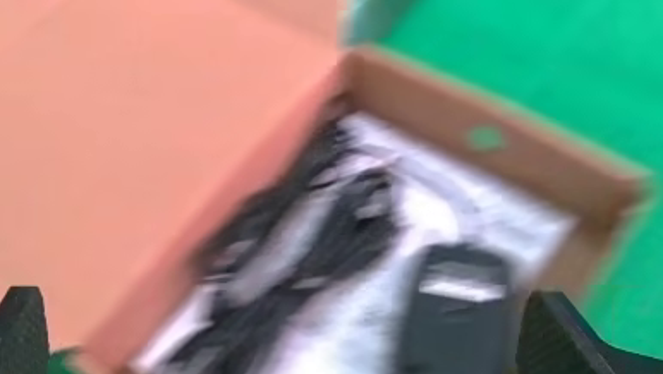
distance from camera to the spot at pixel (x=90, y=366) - 37 centimeters.
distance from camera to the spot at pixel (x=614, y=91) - 45 centimeters.
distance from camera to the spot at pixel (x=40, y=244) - 41 centimeters.
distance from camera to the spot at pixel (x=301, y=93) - 44 centimeters.
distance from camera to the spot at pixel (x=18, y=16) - 50 centimeters.
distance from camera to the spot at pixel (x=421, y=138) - 44 centimeters.
